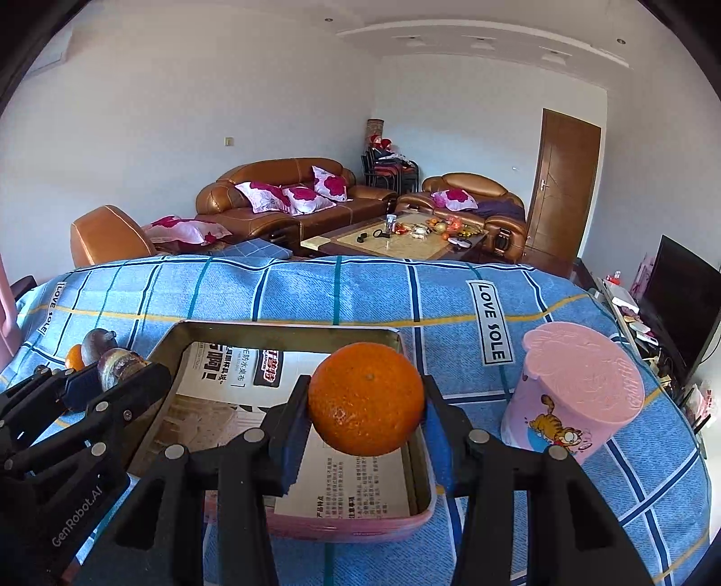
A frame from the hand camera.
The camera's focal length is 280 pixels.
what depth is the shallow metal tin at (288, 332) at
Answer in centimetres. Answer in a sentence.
Relative to the camera, the shallow metal tin at (288, 332) sits at a depth of 22 centimetres.
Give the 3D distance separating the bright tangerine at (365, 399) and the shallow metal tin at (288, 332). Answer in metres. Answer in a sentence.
The distance from the bright tangerine at (365, 399) to the shallow metal tin at (288, 332) is 0.15 metres.
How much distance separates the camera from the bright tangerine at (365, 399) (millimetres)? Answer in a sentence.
The bright tangerine at (365, 399) appears at a camera distance of 92 millimetres.
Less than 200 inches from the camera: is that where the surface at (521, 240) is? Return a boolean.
True
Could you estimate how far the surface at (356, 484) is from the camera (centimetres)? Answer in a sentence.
The distance between the lens and the surface at (356, 484) is 15 centimetres.
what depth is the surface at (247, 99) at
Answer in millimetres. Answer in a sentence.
The distance from the camera to the surface at (247, 99) is 1951 millimetres.
